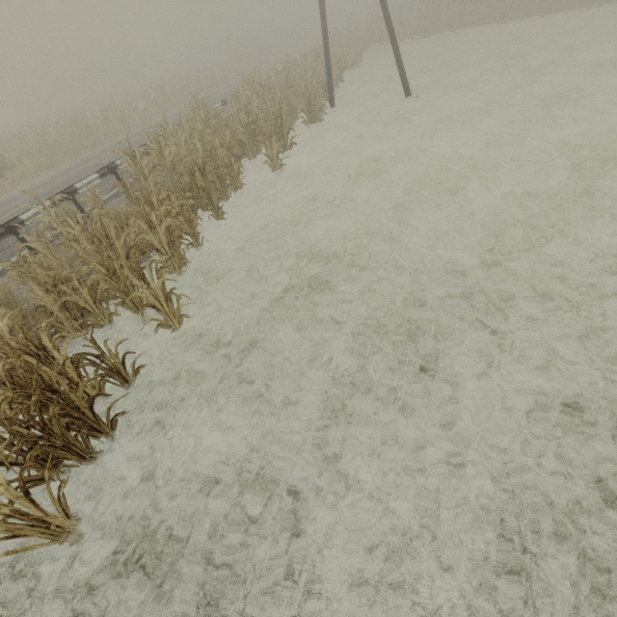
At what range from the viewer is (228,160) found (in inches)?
364

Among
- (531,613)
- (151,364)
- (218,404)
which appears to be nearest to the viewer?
(531,613)

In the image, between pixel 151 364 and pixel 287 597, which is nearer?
pixel 287 597

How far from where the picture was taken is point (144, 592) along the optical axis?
10.2ft

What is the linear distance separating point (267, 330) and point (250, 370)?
2.85ft

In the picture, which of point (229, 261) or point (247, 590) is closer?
point (247, 590)

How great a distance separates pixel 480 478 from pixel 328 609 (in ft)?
6.44

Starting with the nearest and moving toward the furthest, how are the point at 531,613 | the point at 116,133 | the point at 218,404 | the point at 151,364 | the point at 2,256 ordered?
the point at 531,613 → the point at 218,404 → the point at 151,364 → the point at 2,256 → the point at 116,133

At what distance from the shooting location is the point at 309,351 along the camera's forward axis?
498 cm

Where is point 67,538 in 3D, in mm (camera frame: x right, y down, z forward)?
(-2645, 2518, 3379)

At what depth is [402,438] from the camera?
3754 millimetres

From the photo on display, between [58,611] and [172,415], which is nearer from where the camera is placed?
[58,611]

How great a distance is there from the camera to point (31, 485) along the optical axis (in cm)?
362

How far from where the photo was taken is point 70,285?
17.3ft

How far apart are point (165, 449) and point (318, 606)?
2.58 meters

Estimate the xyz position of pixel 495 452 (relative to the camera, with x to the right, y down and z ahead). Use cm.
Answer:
(210, 162, 346)

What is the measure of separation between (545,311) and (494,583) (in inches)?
146

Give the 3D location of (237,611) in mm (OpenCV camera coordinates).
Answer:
(-660, 2826, 2875)

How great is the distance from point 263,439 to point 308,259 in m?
4.03

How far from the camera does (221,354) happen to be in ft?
17.3

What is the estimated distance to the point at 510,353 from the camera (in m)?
4.33

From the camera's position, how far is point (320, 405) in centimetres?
425
